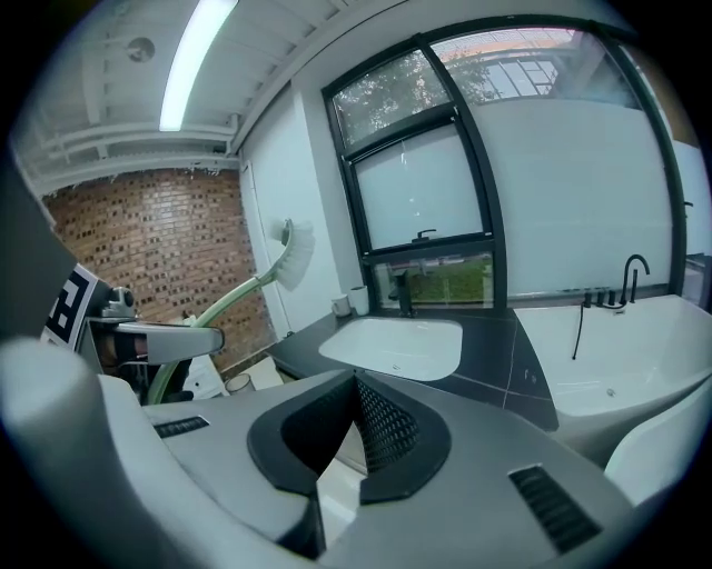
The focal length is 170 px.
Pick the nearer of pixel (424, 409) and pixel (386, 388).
pixel (424, 409)
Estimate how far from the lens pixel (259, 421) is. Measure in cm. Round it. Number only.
5
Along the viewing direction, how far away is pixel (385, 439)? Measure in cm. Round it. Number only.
7
